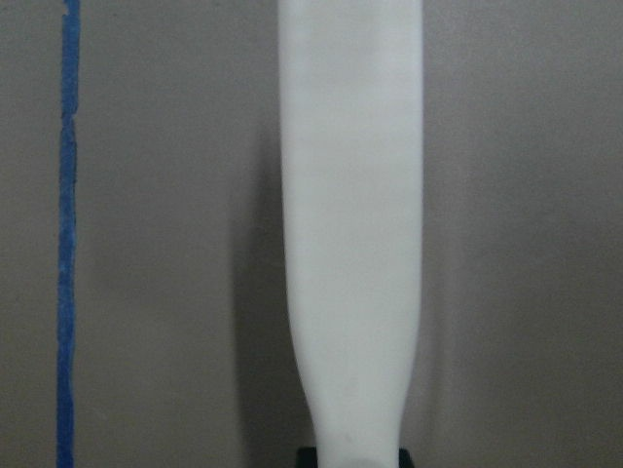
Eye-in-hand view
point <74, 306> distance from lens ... 24.8 cm.
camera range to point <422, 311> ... 24.4 cm.
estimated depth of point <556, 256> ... 24.2 cm.
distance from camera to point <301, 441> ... 24.5 cm.
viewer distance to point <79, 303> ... 24.8 cm.
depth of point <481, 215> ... 24.3 cm.
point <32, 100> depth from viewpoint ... 24.8 cm.
